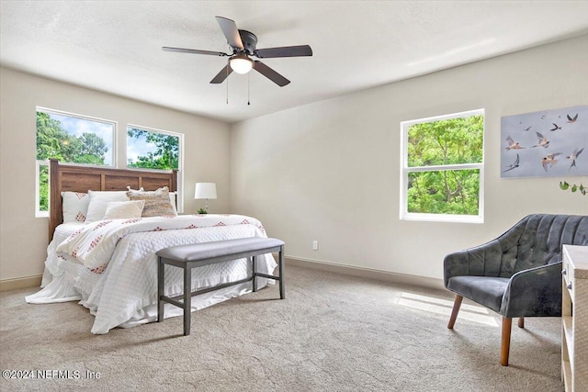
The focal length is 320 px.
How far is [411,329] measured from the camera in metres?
2.41

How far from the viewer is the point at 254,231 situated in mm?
3465

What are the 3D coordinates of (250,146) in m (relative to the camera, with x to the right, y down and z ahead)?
(-0.75, -0.86, 5.45)

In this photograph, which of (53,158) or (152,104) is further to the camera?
(152,104)

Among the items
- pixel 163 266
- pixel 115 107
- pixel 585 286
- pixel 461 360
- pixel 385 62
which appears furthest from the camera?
pixel 115 107

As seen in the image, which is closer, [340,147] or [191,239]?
[191,239]

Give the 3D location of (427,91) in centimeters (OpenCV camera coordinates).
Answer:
(150, -118, 354)

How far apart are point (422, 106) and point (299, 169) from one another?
6.29 ft

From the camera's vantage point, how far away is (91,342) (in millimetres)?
2145

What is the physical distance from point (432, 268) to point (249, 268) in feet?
6.61

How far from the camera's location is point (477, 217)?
329cm

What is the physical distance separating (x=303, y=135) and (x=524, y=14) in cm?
287

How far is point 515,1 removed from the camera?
2.21 metres

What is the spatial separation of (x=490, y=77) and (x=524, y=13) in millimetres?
842

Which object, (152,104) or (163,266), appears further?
(152,104)

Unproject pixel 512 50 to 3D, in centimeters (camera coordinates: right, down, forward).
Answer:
(205, -136, 296)

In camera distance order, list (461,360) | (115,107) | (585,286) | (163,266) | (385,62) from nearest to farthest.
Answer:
(585,286) < (461,360) < (163,266) < (385,62) < (115,107)

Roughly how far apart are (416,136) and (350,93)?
106 cm

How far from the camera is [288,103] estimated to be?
15.1 ft

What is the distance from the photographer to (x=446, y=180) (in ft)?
11.6

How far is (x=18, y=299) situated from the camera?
9.96ft

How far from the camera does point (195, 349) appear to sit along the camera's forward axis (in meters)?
2.07

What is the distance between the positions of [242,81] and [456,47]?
2251 millimetres
